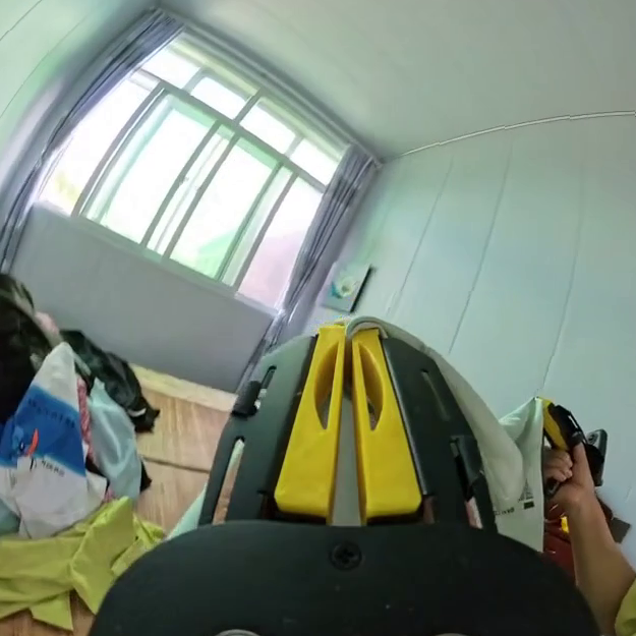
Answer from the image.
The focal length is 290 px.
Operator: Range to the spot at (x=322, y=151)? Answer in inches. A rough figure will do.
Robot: 150
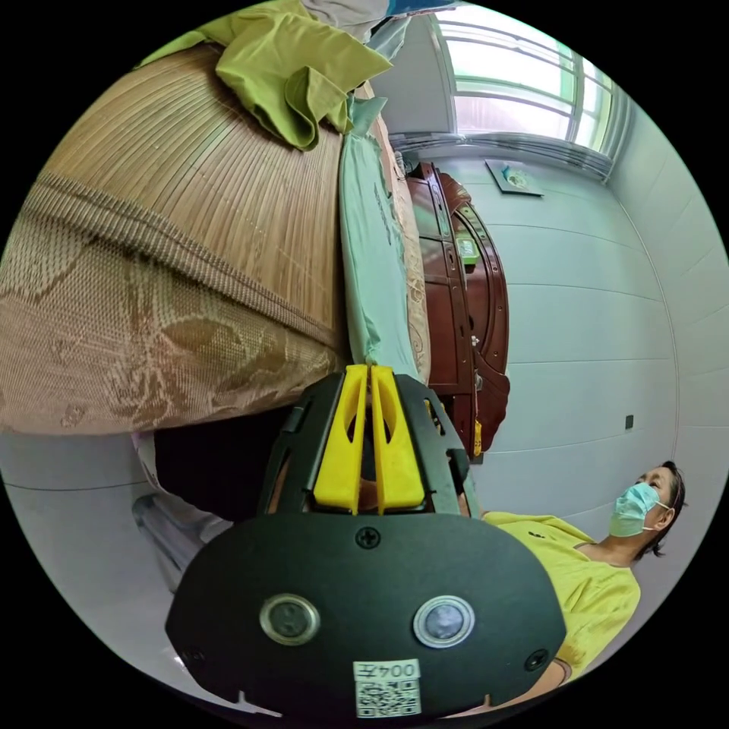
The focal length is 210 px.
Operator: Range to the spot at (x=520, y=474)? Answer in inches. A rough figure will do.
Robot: 59
